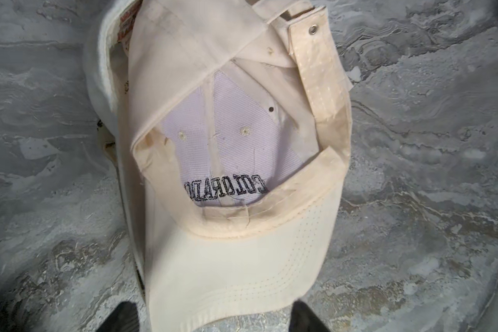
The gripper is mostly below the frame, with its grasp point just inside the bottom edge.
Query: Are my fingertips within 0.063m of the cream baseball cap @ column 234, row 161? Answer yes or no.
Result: no
